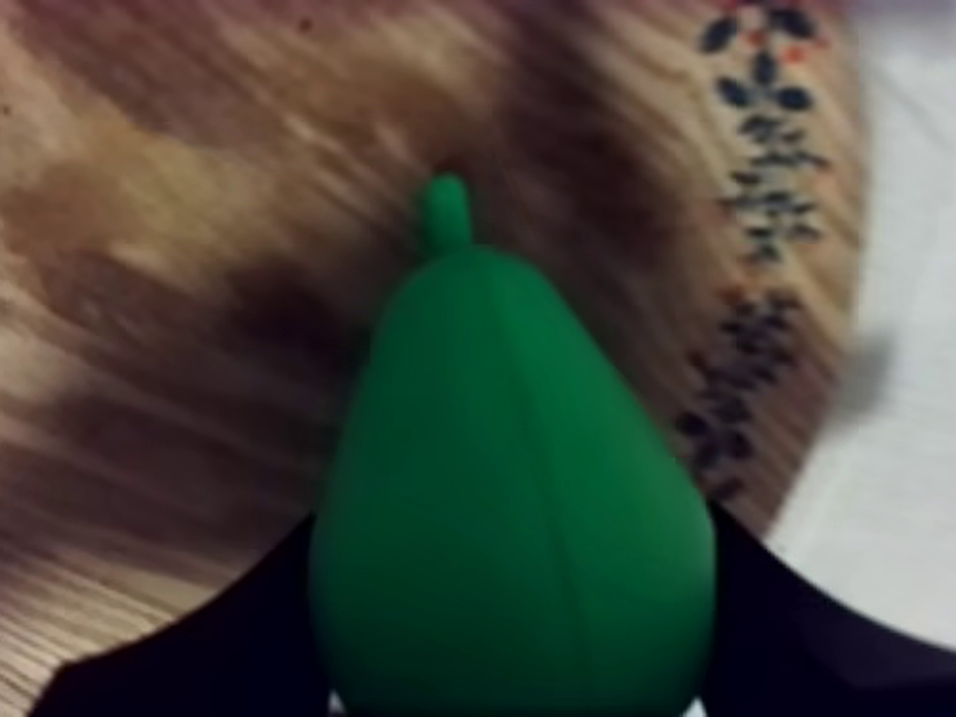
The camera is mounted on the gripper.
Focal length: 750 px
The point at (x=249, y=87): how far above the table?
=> 0.0 cm
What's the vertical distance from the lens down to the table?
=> 12.2 cm
